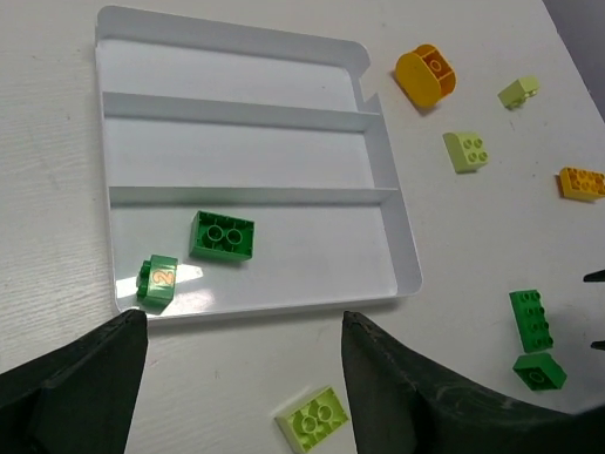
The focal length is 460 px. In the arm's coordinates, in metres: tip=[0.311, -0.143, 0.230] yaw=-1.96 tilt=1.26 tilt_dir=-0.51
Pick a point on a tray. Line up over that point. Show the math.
Tray: pixel (229, 119)
Spot straight below the gripper: (146, 384)
Gap right in the picture ≈ 0.050 m
Gap up in the picture ≈ 0.237 m
Picture right, in the arm's axes = (cos(yaw), sin(yaw)) = (cos(-1.96), sin(-1.96)) = (-0.379, -0.925)
Picture up, in the arm's axes = (-sin(yaw), cos(yaw)) = (0.925, -0.379)
Move = gap right * picture right + gap up * picture up = 0.050 * (-0.379, -0.925) + 0.237 * (0.925, -0.379) = (0.200, -0.136) m
Goal = tip + move = (0.311, -0.143) + (0.200, -0.136) = (0.511, -0.279) m
Length of the move = sqrt(0.200^2 + (-0.136)^2) = 0.242 m
Lined up to begin with (within 0.02 m)? 0.242 >= 0.02, so no
